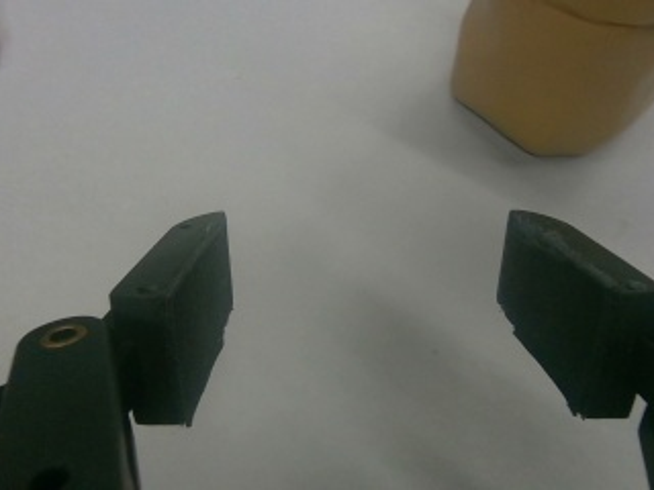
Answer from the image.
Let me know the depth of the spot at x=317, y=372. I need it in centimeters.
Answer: 13
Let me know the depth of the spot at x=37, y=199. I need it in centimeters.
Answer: 16
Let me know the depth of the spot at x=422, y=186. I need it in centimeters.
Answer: 16
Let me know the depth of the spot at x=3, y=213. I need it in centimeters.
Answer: 16
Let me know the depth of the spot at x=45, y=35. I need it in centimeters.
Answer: 20
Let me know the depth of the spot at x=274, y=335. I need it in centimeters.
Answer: 14
